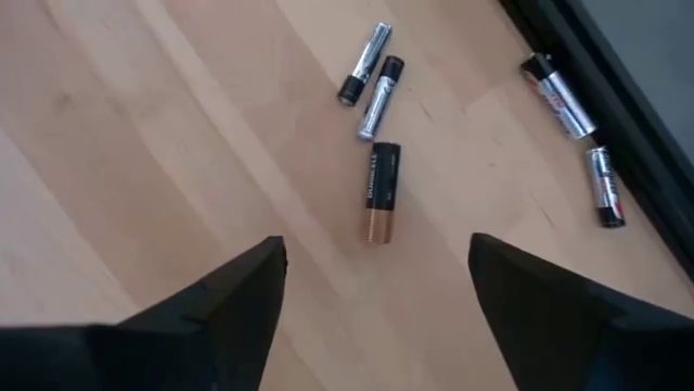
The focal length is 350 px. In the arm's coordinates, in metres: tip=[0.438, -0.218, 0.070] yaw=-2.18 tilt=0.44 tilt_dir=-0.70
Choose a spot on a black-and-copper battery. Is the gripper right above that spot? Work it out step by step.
Black-and-copper battery: pixel (381, 190)
Spot straight below the gripper: (360, 243)
Offset right in the picture ≈ 0.009 m
Offset up in the picture ≈ 0.026 m
Picture right, in the arm's axes = (cos(yaw), sin(yaw)) = (cos(-2.18), sin(-2.18)) = (-0.572, -0.820)
Picture up, in the arm's axes = (-sin(yaw), cos(yaw)) = (0.820, -0.572)
Move = offset right * picture right + offset up * picture up = 0.009 * (-0.572, -0.820) + 0.026 * (0.820, -0.572) = (0.016, -0.022) m
Goal = tip + move = (0.438, -0.218) + (0.016, -0.022) = (0.454, -0.240) m
Distance to move = sqrt(0.016^2 + (-0.022)^2) = 0.027 m
Lined up (within 0.02 m)? 0.027 >= 0.02, so no
